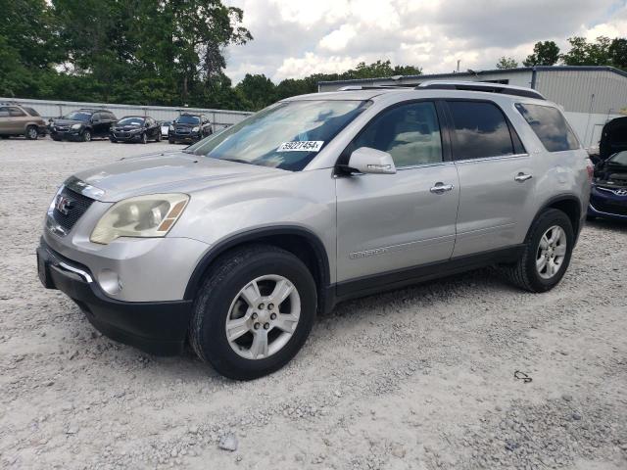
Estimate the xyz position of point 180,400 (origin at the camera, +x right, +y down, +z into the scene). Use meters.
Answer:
(-0.76, 0.94, 2.78)

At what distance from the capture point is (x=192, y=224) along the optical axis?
2.66m

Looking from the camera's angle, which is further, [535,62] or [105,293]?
[535,62]

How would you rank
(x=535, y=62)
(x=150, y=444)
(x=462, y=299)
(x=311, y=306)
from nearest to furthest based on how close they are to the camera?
1. (x=150, y=444)
2. (x=311, y=306)
3. (x=462, y=299)
4. (x=535, y=62)

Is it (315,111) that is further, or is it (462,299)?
(462,299)

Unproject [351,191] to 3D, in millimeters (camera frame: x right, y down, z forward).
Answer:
(249, -288, 3230)

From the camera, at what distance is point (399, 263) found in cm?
359

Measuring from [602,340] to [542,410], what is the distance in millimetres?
1343

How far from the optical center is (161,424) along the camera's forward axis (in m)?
2.56

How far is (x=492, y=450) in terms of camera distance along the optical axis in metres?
2.45

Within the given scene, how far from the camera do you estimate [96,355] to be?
3203 millimetres

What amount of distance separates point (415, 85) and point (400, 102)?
0.48 m

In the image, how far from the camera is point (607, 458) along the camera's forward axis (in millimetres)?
2436

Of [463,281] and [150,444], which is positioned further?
[463,281]

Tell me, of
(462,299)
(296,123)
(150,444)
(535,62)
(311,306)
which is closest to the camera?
(150,444)

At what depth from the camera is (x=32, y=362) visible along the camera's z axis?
10.1 ft

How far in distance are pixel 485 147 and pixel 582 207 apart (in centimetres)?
157

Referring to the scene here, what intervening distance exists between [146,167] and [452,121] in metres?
2.37

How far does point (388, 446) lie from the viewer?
246cm

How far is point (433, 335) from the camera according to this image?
373cm

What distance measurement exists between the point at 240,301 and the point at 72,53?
54935 millimetres

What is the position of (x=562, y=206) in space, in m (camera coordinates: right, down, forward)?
(2.48, -0.29, 4.86)

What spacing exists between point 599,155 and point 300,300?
9.10 meters
